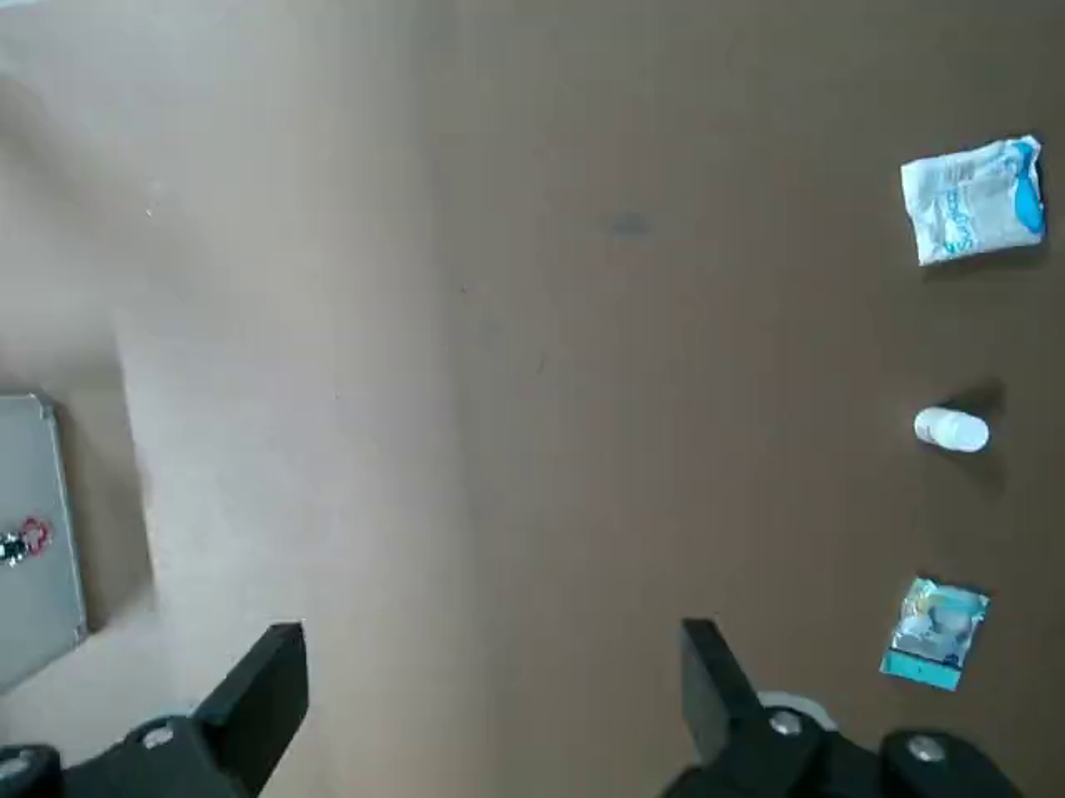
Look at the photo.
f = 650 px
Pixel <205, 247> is 0.0 inches above the work surface.
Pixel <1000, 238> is 0.6 inches above the work surface.
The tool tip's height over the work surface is 17.4 inches.
